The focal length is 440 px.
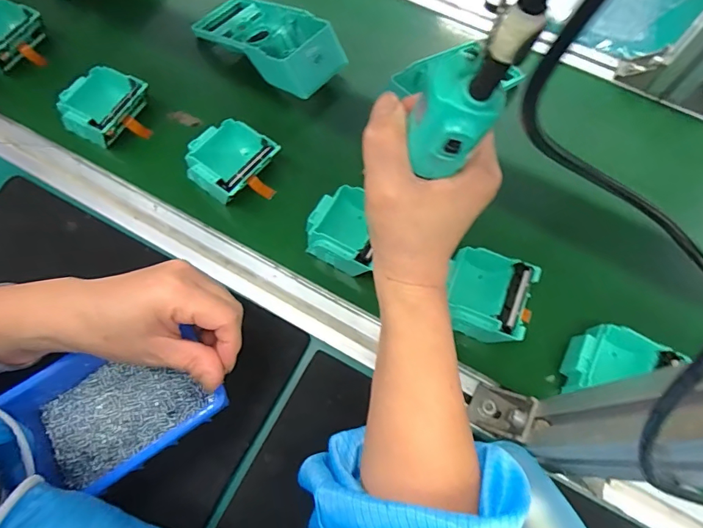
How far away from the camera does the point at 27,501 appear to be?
0.220 metres

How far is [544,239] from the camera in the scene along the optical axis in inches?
17.98

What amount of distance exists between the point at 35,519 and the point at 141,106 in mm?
419

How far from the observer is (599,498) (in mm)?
347

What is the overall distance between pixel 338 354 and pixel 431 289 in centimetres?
14.6

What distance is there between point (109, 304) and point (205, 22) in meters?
0.408

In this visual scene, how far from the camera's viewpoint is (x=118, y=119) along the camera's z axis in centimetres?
45.6

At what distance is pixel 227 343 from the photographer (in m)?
0.307

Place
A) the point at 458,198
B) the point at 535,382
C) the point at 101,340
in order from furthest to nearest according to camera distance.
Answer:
1. the point at 535,382
2. the point at 101,340
3. the point at 458,198

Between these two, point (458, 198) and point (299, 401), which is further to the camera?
point (299, 401)

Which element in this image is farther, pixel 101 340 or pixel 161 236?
pixel 161 236

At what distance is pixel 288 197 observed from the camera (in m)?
0.462

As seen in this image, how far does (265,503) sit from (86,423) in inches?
6.01

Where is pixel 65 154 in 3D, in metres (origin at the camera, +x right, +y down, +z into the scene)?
(-0.301, -0.115, 0.459)

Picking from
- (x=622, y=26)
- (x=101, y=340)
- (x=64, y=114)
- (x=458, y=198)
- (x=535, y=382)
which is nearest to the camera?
(x=458, y=198)

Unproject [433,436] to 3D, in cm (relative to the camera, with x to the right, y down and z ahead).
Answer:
(5.0, 10.4, 26.4)

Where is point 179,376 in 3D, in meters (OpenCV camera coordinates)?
(-0.140, 0.091, 0.355)

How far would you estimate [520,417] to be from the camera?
34.4 cm

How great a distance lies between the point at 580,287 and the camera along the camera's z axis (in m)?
0.447

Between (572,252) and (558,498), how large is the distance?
24.3 centimetres

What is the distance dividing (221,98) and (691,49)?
1.722 feet

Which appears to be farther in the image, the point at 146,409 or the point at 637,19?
the point at 637,19

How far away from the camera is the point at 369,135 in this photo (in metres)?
0.234
